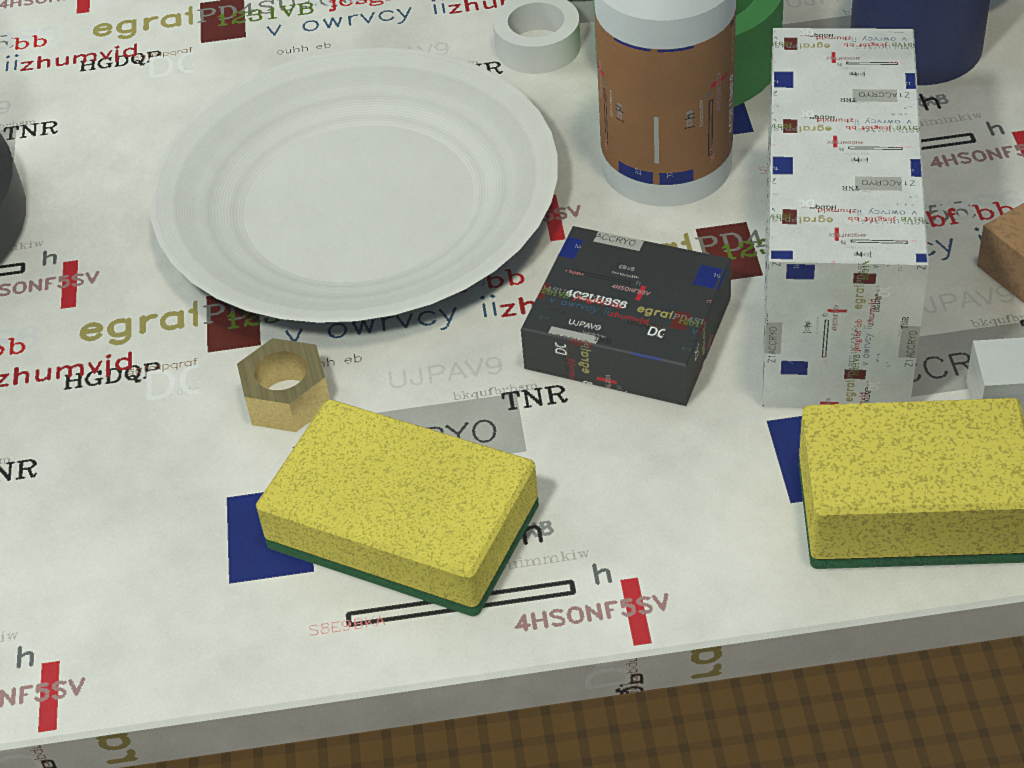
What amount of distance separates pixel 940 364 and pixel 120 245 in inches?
16.60

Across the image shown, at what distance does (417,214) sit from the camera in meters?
0.966

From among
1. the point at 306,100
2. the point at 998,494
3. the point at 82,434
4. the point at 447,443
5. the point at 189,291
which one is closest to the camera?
the point at 998,494

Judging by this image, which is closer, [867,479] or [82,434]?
[867,479]

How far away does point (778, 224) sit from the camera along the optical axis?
81.0 cm

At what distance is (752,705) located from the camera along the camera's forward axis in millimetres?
1708

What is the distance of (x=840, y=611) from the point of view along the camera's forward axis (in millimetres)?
787

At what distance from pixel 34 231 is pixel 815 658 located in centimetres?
46.9

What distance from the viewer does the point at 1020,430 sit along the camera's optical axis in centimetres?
79.5

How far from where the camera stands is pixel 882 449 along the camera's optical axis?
79.3 centimetres

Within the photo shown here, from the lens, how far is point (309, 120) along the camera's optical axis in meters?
1.018

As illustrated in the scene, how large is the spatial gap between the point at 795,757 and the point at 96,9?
934 millimetres

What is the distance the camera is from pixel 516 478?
808 millimetres

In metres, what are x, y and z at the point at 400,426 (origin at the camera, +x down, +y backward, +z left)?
(0.019, -0.833, 0.050)

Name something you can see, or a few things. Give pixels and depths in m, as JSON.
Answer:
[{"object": "plate", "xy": [353, 184], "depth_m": 0.986}, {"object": "nut", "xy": [275, 370], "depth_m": 0.892}]

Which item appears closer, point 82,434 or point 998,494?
point 998,494

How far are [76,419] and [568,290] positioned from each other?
0.243m

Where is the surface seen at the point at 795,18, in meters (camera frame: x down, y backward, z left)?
(-0.208, -1.061, -0.161)
